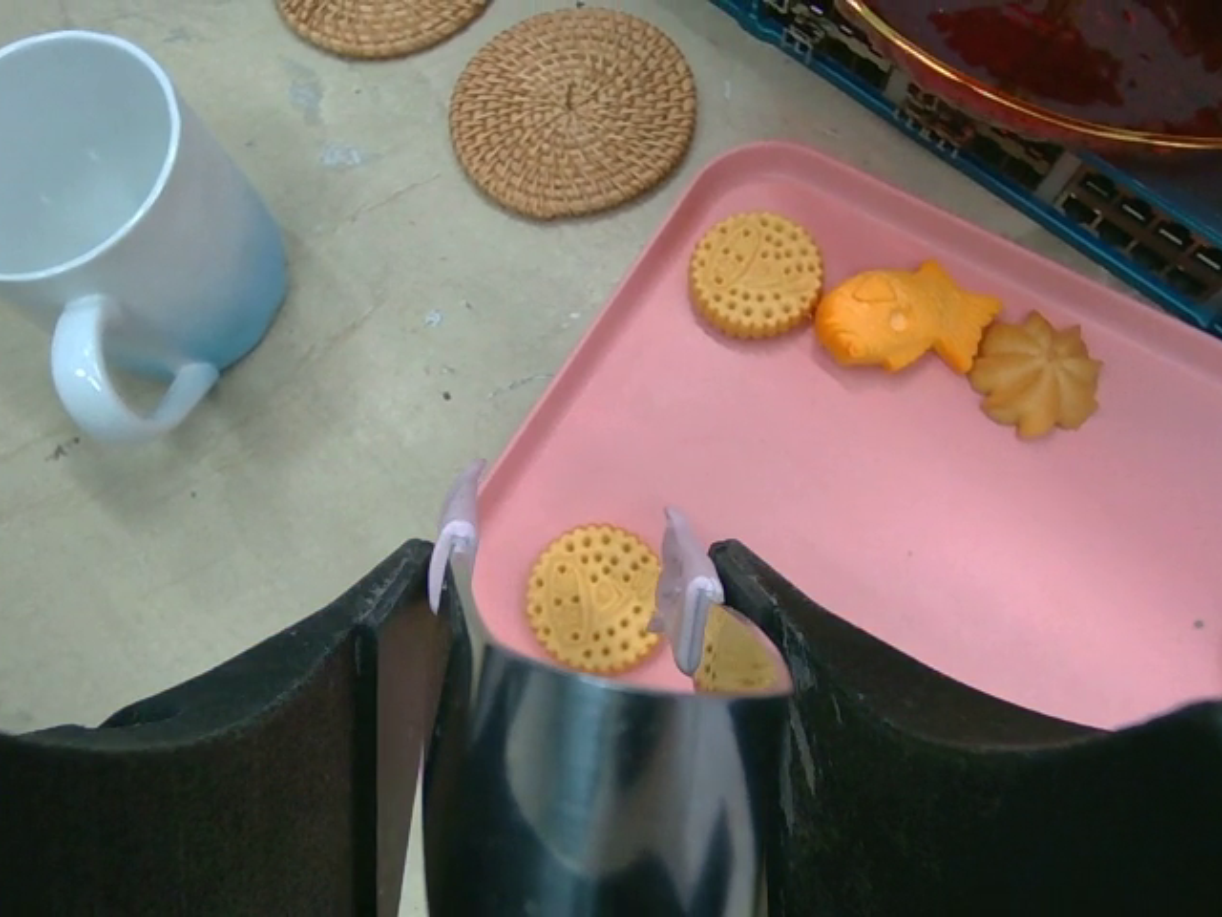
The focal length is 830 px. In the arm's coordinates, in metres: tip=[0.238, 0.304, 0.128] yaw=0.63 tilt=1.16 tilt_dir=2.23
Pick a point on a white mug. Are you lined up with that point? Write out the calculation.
White mug: at (81, 199)
Where the gripper would land if lowered vertically: (612, 618)
Offset right in the picture: about -0.181 m
Offset up in the picture: about 0.143 m
Picture right, in the arm's axes = (cos(yaw), sin(yaw)) = (cos(0.63), sin(0.63)) = (0.808, 0.589)
Picture up, in the arm's axes = (-sin(yaw), cos(yaw)) = (-0.589, 0.808)
Move = offset right * picture right + offset up * picture up = -0.181 * (0.808, 0.589) + 0.143 * (-0.589, 0.808) = (-0.230, 0.009) m
Goal = tip + move = (0.238, 0.304) + (-0.230, 0.009) = (0.008, 0.313) m
Distance to move = sqrt((-0.230)^2 + 0.009^2) = 0.230 m
Lined up (within 0.02 m)? 0.230 >= 0.02, so no
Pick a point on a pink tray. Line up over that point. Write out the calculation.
Pink tray: at (1058, 562)
Where the gripper would land if lowered vertically: (612, 618)
Offset right in the picture: about 0.146 m
Offset up in the picture: about 0.016 m
Picture right, in the arm's axes = (cos(yaw), sin(yaw)) = (cos(0.63), sin(0.63)) = (0.808, 0.589)
Picture up, in the arm's axes = (-sin(yaw), cos(yaw)) = (-0.589, 0.808)
Move = offset right * picture right + offset up * picture up = 0.146 * (0.808, 0.589) + 0.016 * (-0.589, 0.808) = (0.109, 0.099) m
Goal = tip + move = (0.238, 0.304) + (0.109, 0.099) = (0.347, 0.403) m
Distance to move = sqrt(0.109^2 + 0.099^2) = 0.147 m
Already lined up (within 0.02 m)? 0.147 >= 0.02, so no
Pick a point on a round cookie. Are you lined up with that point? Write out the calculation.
Round cookie: at (755, 258)
Where the gripper would land if lowered vertically: (612, 618)
Offset right in the picture: about 0.053 m
Offset up in the picture: about 0.126 m
Picture right, in the arm's axes = (cos(yaw), sin(yaw)) = (cos(0.63), sin(0.63)) = (0.808, 0.589)
Picture up, in the arm's axes = (-sin(yaw), cos(yaw)) = (-0.589, 0.808)
Move = offset right * picture right + offset up * picture up = 0.053 * (0.808, 0.589) + 0.126 * (-0.589, 0.808) = (-0.031, 0.133) m
Goal = tip + move = (0.238, 0.304) + (-0.031, 0.133) = (0.207, 0.437) m
Distance to move = sqrt((-0.031)^2 + 0.133^2) = 0.137 m
Lined up (within 0.02 m)? 0.137 >= 0.02, so no
